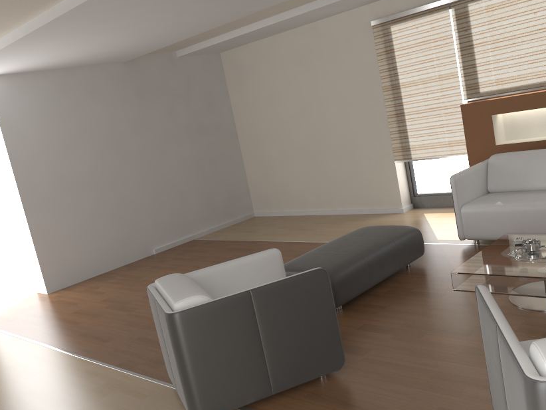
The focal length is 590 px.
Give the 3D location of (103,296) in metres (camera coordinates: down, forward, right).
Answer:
(0.96, 6.26, -1.80)

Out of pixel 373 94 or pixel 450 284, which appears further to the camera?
pixel 373 94

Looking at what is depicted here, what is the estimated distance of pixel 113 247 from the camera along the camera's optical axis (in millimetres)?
7466

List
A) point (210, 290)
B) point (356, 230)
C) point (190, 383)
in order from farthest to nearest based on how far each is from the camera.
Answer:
point (356, 230) > point (210, 290) > point (190, 383)

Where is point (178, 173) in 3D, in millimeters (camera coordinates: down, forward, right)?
(-441, 8189, -1310)

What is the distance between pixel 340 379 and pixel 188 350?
91 centimetres

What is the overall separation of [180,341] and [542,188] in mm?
3776

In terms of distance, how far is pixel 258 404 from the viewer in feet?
10.6

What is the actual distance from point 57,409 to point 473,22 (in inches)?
205

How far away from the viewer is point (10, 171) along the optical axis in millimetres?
6661

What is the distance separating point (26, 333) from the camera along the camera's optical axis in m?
5.49

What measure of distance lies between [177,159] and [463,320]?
5.29 meters

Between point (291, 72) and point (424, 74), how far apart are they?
6.56 ft

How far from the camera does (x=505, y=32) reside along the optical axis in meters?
5.85

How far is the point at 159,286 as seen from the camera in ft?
11.3

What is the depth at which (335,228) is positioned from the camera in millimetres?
7181

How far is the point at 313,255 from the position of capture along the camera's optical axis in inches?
187

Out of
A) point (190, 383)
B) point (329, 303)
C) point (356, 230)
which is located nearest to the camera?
point (190, 383)

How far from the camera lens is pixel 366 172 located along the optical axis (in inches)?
295

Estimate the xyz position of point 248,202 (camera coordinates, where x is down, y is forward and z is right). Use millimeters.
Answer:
(-40, 9094, -373)

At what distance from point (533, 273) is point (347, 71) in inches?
173

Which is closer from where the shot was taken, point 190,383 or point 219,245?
point 190,383

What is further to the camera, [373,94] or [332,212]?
[332,212]
